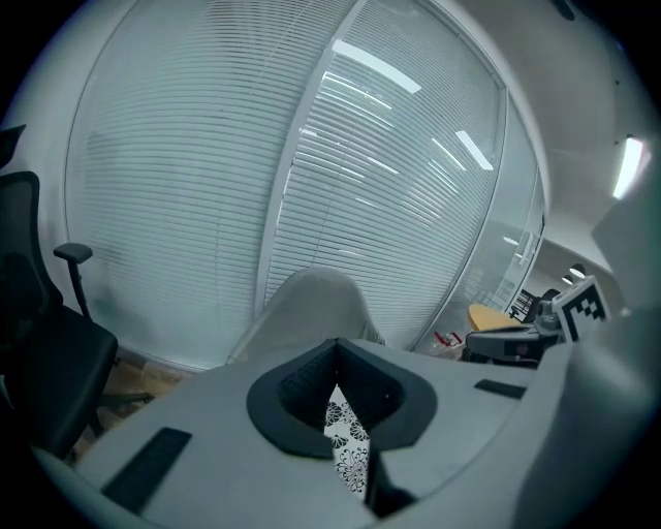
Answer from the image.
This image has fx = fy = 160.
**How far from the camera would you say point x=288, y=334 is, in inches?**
18.0 in

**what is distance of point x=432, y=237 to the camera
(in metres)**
0.650 m

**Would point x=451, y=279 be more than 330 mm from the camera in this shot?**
Yes

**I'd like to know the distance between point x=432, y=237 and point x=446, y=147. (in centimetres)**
41.5 cm

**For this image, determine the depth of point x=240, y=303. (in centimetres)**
53.5 cm

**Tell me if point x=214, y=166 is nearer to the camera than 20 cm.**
No

